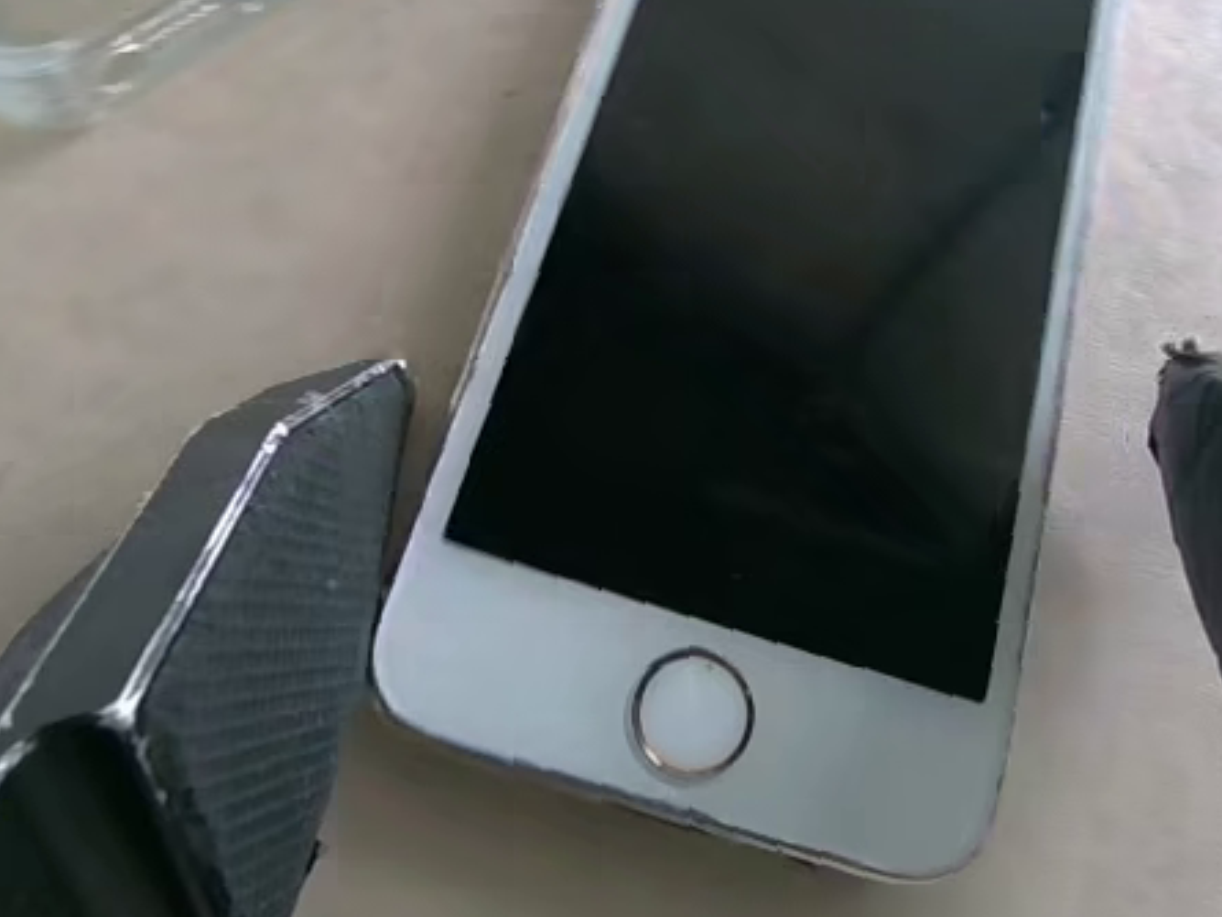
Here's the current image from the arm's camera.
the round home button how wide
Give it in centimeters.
1.0

